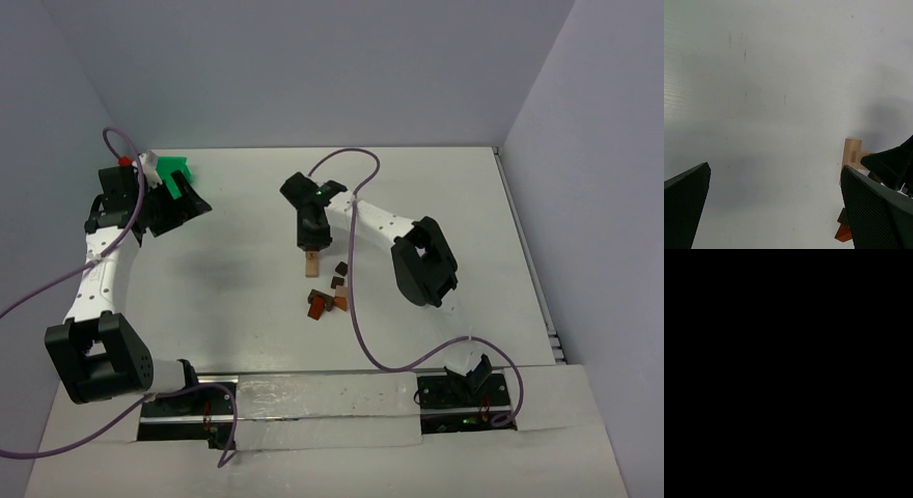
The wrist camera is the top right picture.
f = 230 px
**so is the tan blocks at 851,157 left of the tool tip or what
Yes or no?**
no

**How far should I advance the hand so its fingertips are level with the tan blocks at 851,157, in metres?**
0.164 m

